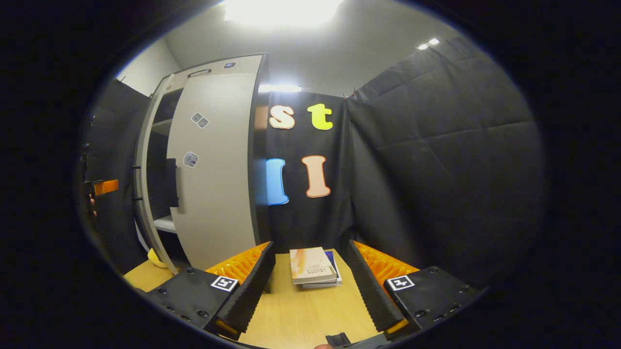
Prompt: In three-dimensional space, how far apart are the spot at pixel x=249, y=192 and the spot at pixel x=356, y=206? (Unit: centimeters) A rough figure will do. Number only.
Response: 79

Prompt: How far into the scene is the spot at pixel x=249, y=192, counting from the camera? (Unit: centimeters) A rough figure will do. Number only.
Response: 42

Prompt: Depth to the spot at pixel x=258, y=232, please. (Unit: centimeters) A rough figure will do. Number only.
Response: 42

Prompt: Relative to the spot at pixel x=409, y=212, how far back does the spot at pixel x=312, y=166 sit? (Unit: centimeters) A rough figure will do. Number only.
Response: 37

